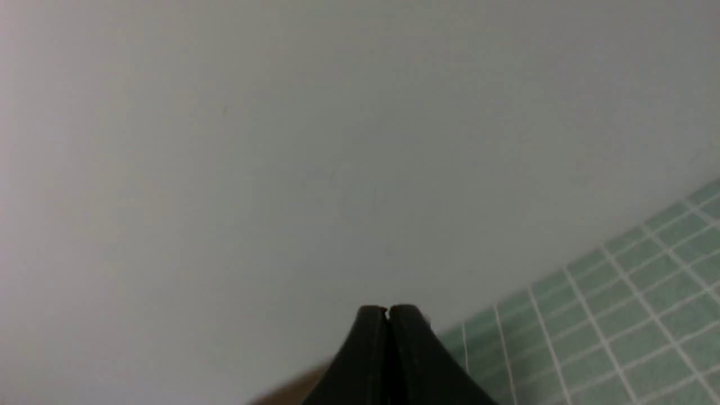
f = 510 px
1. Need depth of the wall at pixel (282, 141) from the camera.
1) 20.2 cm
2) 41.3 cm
2)
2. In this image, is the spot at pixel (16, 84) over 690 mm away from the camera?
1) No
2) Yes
1)
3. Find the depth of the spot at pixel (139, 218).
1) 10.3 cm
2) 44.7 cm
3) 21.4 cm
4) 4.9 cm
2)
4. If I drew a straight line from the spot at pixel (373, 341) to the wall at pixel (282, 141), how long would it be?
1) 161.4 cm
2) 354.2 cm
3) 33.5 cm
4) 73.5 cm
3)
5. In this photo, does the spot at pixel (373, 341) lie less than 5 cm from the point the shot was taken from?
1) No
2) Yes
1)
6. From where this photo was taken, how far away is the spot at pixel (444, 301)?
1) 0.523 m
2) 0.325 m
1)
